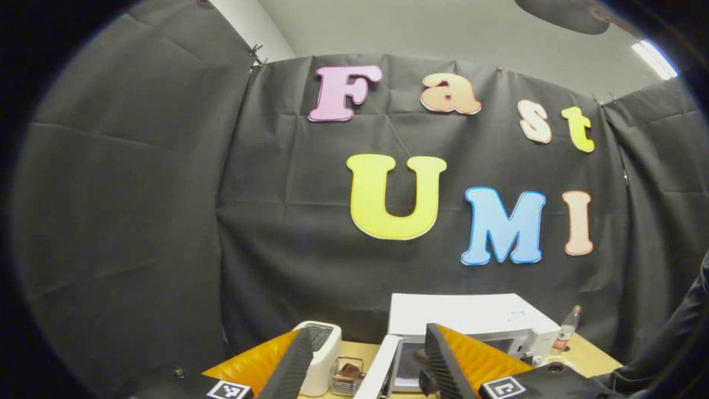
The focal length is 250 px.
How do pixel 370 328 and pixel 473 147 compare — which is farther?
pixel 473 147

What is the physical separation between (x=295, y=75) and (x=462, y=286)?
4.064 feet

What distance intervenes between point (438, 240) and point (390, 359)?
1.739 ft

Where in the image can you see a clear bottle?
(565, 328)

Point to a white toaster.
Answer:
(319, 356)

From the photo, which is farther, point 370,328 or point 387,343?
point 370,328

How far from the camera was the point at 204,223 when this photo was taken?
738mm

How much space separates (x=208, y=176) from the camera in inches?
30.16

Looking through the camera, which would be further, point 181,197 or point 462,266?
point 462,266

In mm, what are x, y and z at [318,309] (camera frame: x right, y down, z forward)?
(-132, 437, 762)

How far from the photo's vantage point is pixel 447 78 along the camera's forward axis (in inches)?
36.49

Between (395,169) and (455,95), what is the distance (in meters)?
0.497

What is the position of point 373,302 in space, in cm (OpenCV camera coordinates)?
(6.3, 40.0, 75.3)

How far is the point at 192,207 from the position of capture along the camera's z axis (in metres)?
0.691

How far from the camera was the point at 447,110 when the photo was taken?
2.942ft

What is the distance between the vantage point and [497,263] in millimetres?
757

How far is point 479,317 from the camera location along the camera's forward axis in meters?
0.472

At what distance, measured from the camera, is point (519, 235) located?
76.9 centimetres

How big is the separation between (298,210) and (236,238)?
0.891ft

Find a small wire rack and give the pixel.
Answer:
(346,377)
